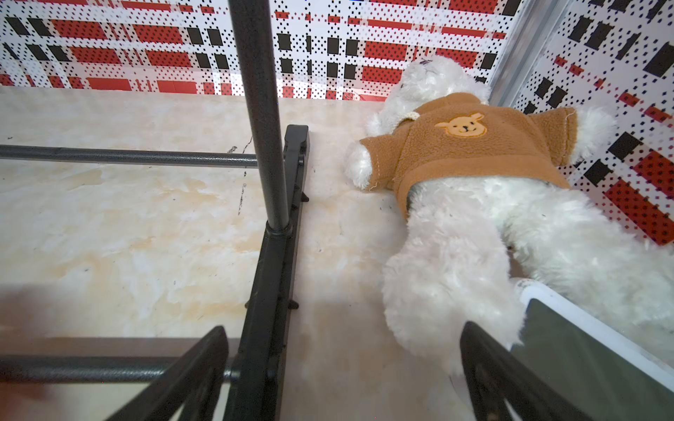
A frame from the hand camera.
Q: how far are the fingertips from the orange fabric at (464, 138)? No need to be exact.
17 cm
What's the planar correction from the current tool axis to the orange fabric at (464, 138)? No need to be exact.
right by 10 cm, up by 5 cm
